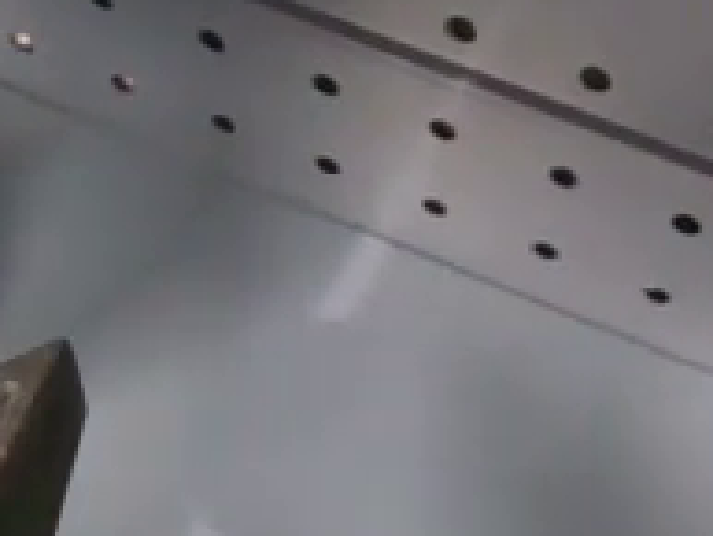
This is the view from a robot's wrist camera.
**Estimate, in the real 3D scene, the distance from the point at (567, 452) to the point at (400, 157). Report lengths in centimetres.**
~7.3 centimetres.

**Along the viewing direction, how far away is the point at (400, 157) (centimetres)?**
~25.8 centimetres.

**I need to know if the point at (459, 149) is closer than 60 centimetres to the camera.**
Yep.

**What depth would a depth sensor at the camera report for the point at (452, 212) (centimetres)?**
~26.6 centimetres.

**How far does the point at (127, 242) lie from the point of view of this shot (centimetres)?**
~28.7 centimetres.

**Estimate, in the real 3D scene, the distance from the point at (127, 242) to the point at (171, 109). Report lengths in centimetres.**
~3.3 centimetres.

**dist the point at (459, 149) to the point at (241, 57) (centimetres)?**
~4.8 centimetres.

